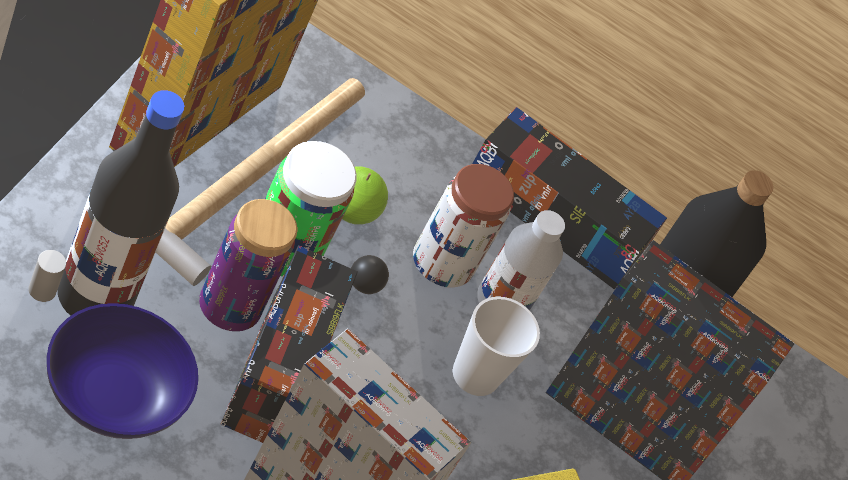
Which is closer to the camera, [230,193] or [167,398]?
[167,398]

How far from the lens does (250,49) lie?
92.26 inches

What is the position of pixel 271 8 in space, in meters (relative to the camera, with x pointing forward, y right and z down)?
(2.306, -0.149, -0.226)

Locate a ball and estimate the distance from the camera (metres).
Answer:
[370,274], 2.368 metres

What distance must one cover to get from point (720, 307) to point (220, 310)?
18.93 inches

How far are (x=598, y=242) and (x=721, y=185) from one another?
0.512 m

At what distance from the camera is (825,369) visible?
8.319ft

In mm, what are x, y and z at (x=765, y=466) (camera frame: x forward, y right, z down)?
(2433, 351, 233)

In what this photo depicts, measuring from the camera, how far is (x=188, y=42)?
223.3 cm

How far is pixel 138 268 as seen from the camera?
2.207 meters

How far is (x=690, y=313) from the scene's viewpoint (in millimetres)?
2237

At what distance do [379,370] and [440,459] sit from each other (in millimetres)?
98

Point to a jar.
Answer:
(463, 225)

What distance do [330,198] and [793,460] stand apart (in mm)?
570

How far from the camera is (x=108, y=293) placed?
2227 mm

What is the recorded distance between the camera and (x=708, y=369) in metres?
2.249

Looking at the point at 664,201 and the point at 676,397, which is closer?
the point at 676,397

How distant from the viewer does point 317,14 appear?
309.7cm

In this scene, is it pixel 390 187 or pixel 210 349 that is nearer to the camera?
pixel 210 349
